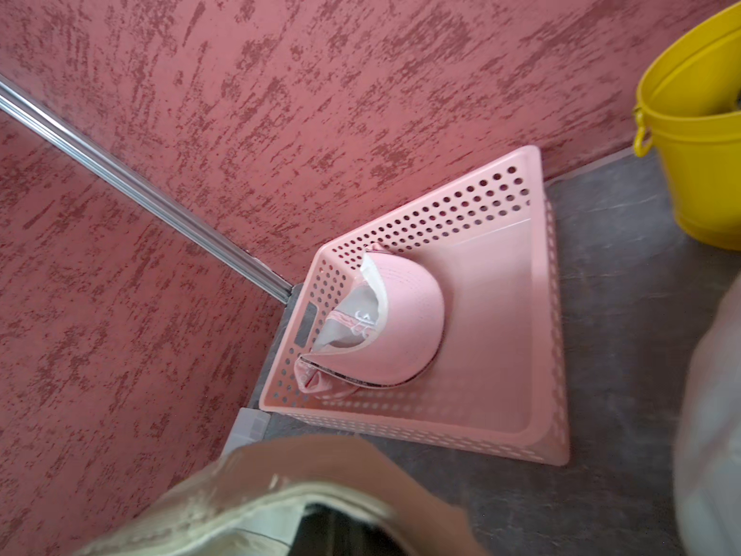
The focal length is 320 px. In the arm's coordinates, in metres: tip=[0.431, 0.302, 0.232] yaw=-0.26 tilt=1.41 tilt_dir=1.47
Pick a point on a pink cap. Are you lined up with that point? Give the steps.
Pink cap: at (396, 352)
Where the gripper would land if lowered vertically: (343, 463)
Error right in the picture: about -0.101 m (as if seen from straight overhead; perspective puts the point's pixel right of the landing spot)
Error up in the picture: about 0.201 m
Picture right, in the arm's axes = (cos(yaw), sin(yaw)) = (cos(-0.26), sin(-0.26)) = (0.966, -0.257)
Picture up, in the arm's axes = (-sin(yaw), cos(yaw)) = (0.257, 0.966)
Move = error right * picture right + error up * picture up = -0.101 * (0.966, -0.257) + 0.201 * (0.257, 0.966) = (-0.046, 0.220) m
Target = tip + move = (0.431, 0.302) + (-0.046, 0.220) = (0.385, 0.522) m
Distance to move = sqrt((-0.046)^2 + 0.220^2) = 0.225 m
Lined up (within 0.02 m)? 0.225 >= 0.02, so no
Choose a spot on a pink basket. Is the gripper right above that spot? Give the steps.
Pink basket: at (485, 402)
Where the gripper would land if lowered vertically: (343, 463)
Error right in the picture: about -0.028 m (as if seen from straight overhead; perspective puts the point's pixel right of the landing spot)
Error up in the picture: about 0.120 m
Picture right, in the arm's axes = (cos(yaw), sin(yaw)) = (cos(-0.26), sin(-0.26)) = (0.966, -0.257)
Picture up, in the arm's axes = (-sin(yaw), cos(yaw)) = (0.257, 0.966)
Move = error right * picture right + error up * picture up = -0.028 * (0.966, -0.257) + 0.120 * (0.257, 0.966) = (0.004, 0.123) m
Target = tip + move = (0.431, 0.302) + (0.004, 0.123) = (0.435, 0.425) m
Distance to move = sqrt(0.004^2 + 0.123^2) = 0.123 m
Lined up (within 0.02 m)? 0.123 >= 0.02, so no
